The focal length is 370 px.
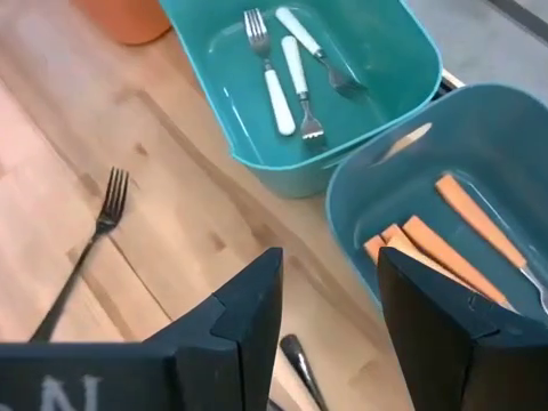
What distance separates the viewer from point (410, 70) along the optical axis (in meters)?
0.318

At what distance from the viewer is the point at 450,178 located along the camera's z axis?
35.5 cm

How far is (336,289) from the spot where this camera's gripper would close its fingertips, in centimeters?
25.6

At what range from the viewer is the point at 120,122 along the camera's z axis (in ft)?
1.473

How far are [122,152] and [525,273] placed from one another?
17.12 inches

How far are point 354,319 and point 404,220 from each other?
10.7 cm

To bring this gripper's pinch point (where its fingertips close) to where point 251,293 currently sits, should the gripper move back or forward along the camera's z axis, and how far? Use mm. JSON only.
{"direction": "back", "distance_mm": 33}

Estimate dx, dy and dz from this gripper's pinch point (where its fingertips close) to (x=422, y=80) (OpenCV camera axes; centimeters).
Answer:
(10.4, -12.2, 19.2)

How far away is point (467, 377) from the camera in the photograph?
62 mm

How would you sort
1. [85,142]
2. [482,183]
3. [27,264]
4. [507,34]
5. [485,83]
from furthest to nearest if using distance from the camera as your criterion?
[507,34] > [85,142] > [27,264] > [482,183] > [485,83]

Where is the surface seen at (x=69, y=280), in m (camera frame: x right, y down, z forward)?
(-0.207, 0.076, 0.395)

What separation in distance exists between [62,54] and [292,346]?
45.9cm

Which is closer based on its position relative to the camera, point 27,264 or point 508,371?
point 508,371

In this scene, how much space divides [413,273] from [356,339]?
0.276 m

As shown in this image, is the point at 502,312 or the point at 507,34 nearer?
the point at 502,312

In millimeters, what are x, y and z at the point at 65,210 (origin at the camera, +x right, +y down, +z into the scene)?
(-225, 6, 422)

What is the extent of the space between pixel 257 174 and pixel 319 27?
0.784ft

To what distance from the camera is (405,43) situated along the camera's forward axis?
31.2 cm

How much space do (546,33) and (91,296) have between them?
1.740 metres

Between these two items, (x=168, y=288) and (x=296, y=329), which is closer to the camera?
(x=296, y=329)

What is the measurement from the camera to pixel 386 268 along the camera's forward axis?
0.101 meters

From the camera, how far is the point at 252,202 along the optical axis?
1.290ft

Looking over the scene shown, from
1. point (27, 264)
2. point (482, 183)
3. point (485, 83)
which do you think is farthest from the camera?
point (27, 264)

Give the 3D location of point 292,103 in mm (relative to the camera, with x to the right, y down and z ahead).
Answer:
(22, -115, 419)

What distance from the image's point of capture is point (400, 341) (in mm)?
91

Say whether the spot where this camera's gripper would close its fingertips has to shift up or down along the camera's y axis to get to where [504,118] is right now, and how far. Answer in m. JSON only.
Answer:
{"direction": "up", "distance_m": 0.088}

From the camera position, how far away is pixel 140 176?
0.422 m
